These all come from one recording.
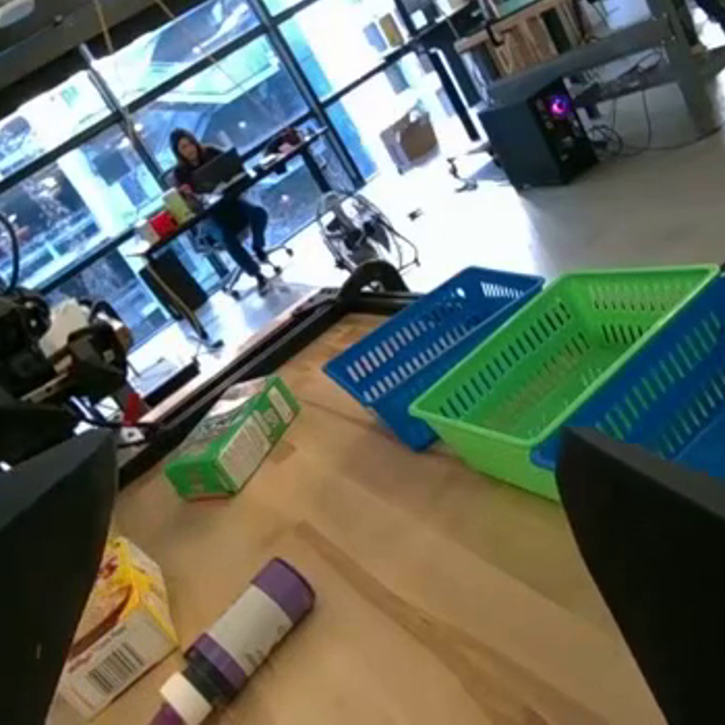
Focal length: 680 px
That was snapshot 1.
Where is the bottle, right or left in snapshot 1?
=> Left.
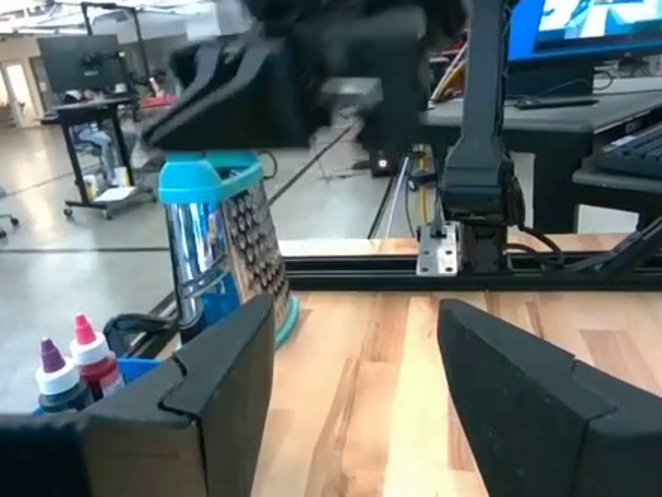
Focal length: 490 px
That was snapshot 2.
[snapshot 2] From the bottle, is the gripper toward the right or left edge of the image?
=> Right.
